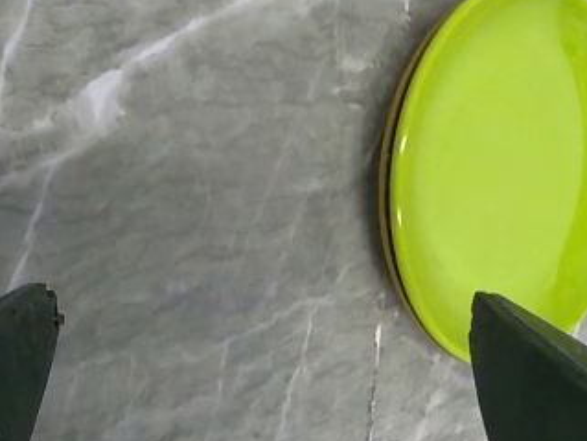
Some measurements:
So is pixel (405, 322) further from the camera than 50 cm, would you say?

nope

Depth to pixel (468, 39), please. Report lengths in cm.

about 26.1 cm

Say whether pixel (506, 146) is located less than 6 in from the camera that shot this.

nope

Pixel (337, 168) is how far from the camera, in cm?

about 25.4 cm

